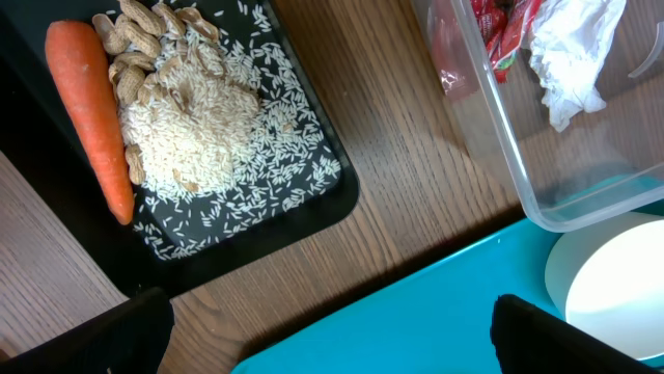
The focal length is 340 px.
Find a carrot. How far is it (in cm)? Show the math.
Location: (77, 61)
Edges: (63, 21), (130, 221)
Span in the image = sqrt((130 - 63)^2 + (221 - 21)^2) = 211 px
Actual span ≈ 13.3 cm
Distance = focal length * actual span / span in the image = 340 * 13.3 / 211 = 21.4 cm
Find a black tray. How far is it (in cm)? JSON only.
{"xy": [39, 144], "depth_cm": 22.4}
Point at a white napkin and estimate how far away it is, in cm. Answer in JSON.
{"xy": [575, 24], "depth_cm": 20.3}
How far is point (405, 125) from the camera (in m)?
0.25
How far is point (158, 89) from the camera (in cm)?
22.0
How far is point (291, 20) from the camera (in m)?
0.22
